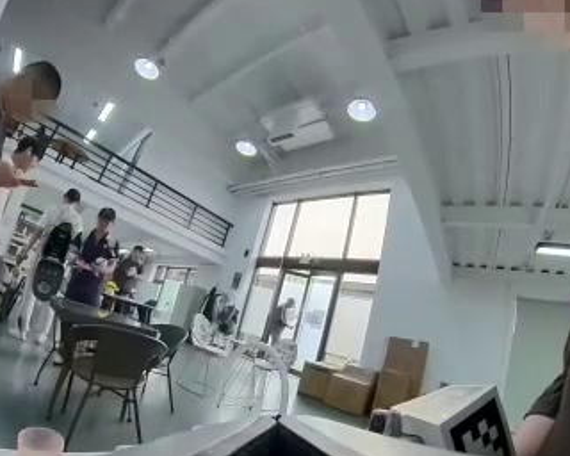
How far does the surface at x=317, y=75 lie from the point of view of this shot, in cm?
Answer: Roughly 478.9 centimetres from the viewpoint.
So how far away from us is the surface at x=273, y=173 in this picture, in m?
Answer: 6.589 metres, roughly.
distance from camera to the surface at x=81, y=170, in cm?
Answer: Its depth is about 486.8 centimetres.
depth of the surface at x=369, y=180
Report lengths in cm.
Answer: 558.3 centimetres.
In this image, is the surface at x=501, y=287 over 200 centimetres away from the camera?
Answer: Yes
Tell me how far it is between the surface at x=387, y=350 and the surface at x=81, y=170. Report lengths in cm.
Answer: Estimated: 676.9 centimetres.
